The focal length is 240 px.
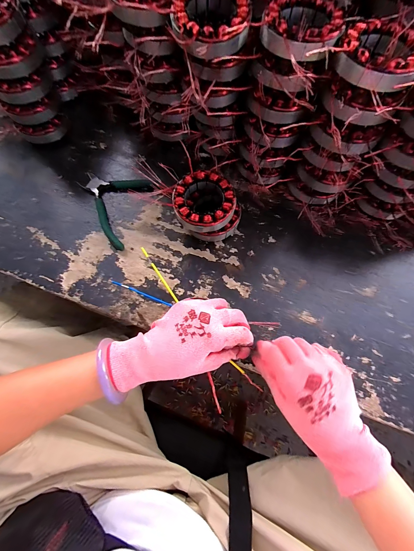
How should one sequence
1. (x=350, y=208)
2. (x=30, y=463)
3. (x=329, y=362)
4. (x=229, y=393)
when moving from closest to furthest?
(x=329, y=362), (x=30, y=463), (x=350, y=208), (x=229, y=393)

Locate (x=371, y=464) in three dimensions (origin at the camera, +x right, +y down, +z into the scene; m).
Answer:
(0.143, 0.165, 0.207)

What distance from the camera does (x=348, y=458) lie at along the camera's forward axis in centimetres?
21.3

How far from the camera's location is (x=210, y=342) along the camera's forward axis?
24.6 cm

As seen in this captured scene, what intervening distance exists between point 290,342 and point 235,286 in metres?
0.123

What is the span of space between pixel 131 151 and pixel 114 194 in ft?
0.329

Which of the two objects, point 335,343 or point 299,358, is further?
point 335,343

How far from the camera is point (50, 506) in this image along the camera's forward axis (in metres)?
0.290

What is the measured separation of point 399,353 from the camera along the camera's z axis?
1.066 feet

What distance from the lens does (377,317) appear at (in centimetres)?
34.1

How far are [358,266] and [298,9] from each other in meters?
0.332

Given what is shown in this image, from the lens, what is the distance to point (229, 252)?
372 mm

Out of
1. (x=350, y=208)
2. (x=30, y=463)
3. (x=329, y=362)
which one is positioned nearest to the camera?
(x=329, y=362)

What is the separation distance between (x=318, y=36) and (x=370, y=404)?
1.390ft

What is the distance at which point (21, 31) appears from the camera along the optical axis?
1.012ft

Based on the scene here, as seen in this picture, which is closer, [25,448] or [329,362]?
[329,362]

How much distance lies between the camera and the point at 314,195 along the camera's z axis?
37.8 centimetres

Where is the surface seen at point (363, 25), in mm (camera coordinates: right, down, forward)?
(166, -267, 254)

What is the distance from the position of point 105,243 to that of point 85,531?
36.0 cm

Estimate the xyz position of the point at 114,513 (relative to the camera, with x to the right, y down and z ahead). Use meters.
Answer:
(-0.119, 0.305, 0.305)

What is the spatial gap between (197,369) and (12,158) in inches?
18.86

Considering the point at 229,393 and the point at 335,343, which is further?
the point at 229,393

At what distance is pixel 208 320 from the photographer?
0.838 ft
